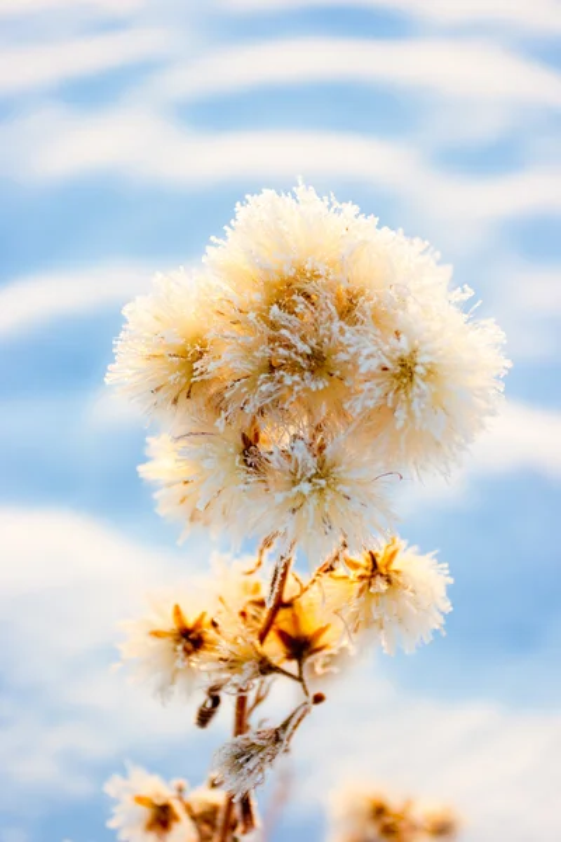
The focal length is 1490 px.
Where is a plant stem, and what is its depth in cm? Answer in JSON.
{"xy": [229, 800], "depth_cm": 18.8}
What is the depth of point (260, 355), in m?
0.165
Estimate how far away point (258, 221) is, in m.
0.170
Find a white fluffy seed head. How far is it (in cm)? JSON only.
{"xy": [305, 373], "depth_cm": 16.4}
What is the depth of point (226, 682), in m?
0.182
